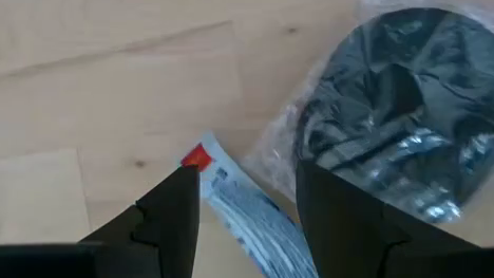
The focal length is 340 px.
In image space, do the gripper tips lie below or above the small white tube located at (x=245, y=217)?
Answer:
above
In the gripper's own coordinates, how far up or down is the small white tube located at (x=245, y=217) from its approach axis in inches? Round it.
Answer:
down by 2
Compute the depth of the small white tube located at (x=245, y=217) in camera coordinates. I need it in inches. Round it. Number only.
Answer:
6
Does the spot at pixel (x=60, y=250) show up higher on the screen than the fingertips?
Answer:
no
